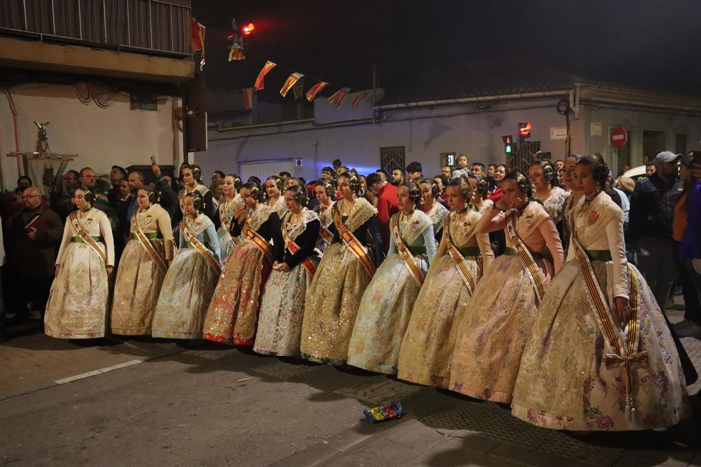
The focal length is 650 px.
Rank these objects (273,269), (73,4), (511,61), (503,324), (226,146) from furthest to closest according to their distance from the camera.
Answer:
(226,146) → (511,61) → (73,4) → (273,269) → (503,324)

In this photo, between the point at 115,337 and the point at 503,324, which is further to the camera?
the point at 115,337

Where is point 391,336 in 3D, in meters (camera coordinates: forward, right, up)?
(5.88, 0.37, -0.93)

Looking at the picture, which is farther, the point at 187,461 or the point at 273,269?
the point at 273,269

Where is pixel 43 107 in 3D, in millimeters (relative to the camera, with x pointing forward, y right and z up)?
(11195, -5284, 2167)

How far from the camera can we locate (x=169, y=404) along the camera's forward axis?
220 inches

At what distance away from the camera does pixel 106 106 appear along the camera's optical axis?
1197 cm

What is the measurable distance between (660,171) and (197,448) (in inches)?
244

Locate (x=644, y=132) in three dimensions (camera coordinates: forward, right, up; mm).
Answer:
(22391, 10126, 3469)

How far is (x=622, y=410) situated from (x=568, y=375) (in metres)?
0.37

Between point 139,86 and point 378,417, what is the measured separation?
9.45 metres

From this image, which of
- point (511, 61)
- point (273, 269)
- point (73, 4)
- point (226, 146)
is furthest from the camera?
point (226, 146)

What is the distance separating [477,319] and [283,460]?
1784mm

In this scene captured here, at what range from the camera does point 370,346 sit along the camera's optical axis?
5871 mm

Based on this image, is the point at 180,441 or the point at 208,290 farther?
the point at 208,290

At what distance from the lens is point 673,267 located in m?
7.73

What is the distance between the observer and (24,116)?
10977 mm

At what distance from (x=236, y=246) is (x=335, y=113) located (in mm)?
18799

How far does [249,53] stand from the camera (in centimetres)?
2520

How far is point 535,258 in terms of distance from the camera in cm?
504

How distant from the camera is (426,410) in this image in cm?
512

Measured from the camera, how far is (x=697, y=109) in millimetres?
23219

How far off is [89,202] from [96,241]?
484mm
